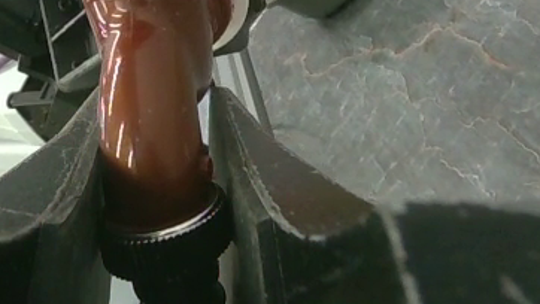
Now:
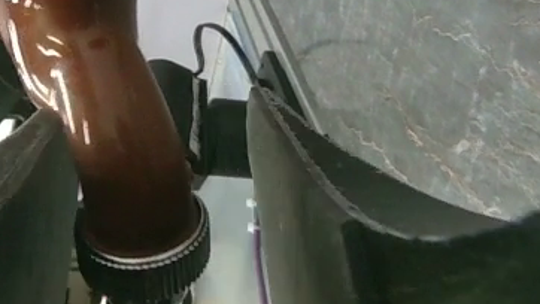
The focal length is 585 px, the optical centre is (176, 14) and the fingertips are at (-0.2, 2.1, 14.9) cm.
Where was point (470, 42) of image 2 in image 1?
[476, 183]
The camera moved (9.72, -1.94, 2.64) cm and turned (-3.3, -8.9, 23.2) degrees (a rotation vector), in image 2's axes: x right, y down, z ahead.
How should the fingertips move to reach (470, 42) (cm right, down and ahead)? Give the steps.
Match in image 1: (476, 183)
Lens distortion: small
Without the rotation = (476, 183) rotated by (3.3, 8.9, -23.2) degrees = (638, 1)
Shift in x = 638 - 470 = 168 px
Pixels from centre = 638 - 176 = 462 px
Depth = (focal length * move right - pixels from centre * move ahead) / shift = (585 * 9.72 - 462 * 2.64) / 168 = (5686.2 - 1219.68) / 168 = 4466.52 / 168 = 26.6 cm
Right of the camera = (x - centre x) * depth / focal length = (470 - 176) * 26.6 / 585 = 13.4 cm
Down from the camera = (y - centre y) * depth / focal length = (42 - 14) * 26.6 / 585 = 1.3 cm
Offset = (right, down, depth) - fingertips = (13.4, 1.3, 26.6) - (-0.2, 2.1, 14.9) = (13.6, -0.8, 11.7) cm
Would closing now pinch that exact spot? no
